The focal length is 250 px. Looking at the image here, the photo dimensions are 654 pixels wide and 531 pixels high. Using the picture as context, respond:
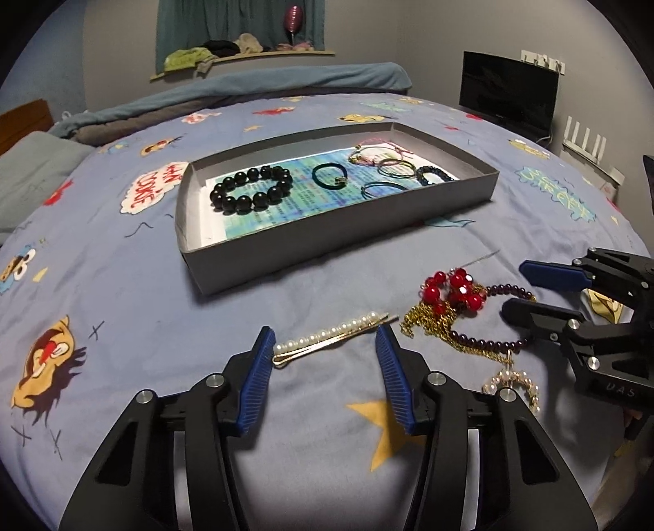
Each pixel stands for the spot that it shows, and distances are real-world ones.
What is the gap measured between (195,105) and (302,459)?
115.1 cm

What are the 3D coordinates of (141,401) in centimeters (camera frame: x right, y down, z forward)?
(-6.1, 4.4, 5.7)

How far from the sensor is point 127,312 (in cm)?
13.2

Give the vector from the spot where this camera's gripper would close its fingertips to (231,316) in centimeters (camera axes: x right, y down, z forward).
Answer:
(-5.4, -0.8, 0.4)

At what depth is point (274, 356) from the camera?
113 millimetres

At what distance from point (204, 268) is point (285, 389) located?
0.081 metres

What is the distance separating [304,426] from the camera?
90mm

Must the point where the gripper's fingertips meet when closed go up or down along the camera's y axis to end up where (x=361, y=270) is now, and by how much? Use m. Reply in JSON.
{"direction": "up", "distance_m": 0.034}

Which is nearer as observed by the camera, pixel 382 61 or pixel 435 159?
pixel 435 159

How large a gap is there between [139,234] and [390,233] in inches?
9.03

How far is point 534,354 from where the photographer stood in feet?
0.332

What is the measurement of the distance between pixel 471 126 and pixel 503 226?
1.907 ft

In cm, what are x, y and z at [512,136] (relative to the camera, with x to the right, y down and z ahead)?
(57.0, -41.0, 53.5)

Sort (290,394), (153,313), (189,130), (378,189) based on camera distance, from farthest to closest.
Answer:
(189,130), (378,189), (153,313), (290,394)

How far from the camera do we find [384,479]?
0.240 feet

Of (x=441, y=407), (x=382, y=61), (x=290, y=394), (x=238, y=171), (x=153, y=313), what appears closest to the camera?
(x=441, y=407)

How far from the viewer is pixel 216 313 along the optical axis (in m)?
0.137

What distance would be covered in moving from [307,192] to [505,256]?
184mm

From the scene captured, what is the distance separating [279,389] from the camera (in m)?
0.102

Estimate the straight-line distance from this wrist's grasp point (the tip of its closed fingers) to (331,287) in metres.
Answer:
0.029

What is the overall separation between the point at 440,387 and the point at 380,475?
0.047m

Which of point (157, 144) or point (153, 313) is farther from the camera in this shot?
point (157, 144)

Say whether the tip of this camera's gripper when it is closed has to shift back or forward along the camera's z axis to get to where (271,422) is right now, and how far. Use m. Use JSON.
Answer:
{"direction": "back", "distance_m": 0.041}

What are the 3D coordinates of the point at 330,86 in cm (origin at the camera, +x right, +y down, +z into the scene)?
(1.5, -82.9, 92.2)

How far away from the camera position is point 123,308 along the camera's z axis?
0.134m

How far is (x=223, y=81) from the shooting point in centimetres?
78.1
